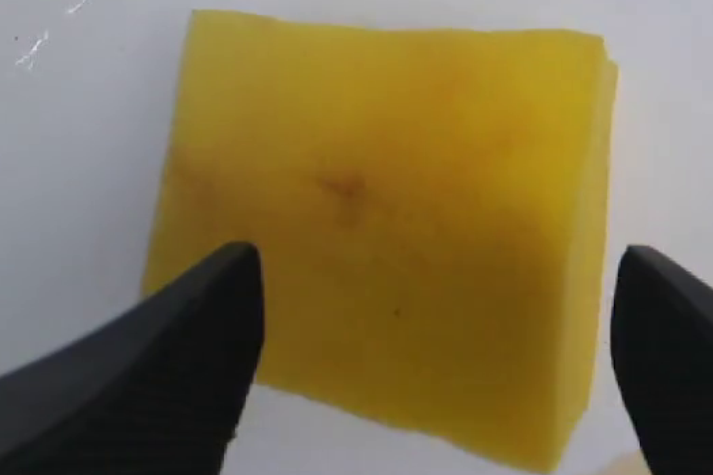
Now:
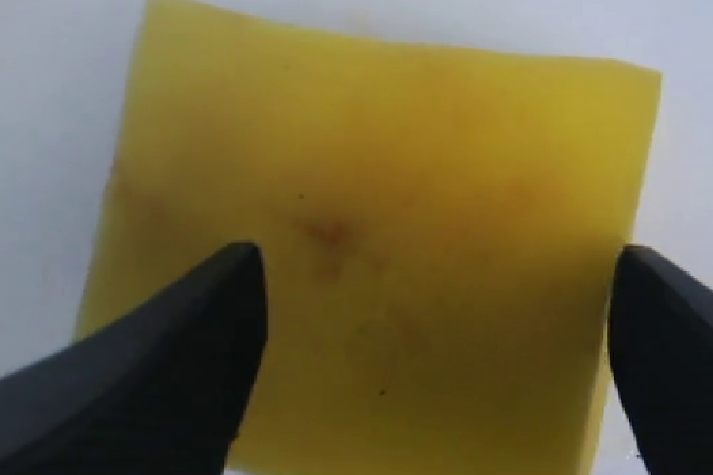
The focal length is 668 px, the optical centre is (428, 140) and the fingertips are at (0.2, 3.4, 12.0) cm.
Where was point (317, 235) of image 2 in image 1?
[336, 191]
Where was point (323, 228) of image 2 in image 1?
[341, 185]
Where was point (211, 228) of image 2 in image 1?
[250, 195]
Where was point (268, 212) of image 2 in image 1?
[296, 176]
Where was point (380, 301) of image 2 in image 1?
[389, 241]
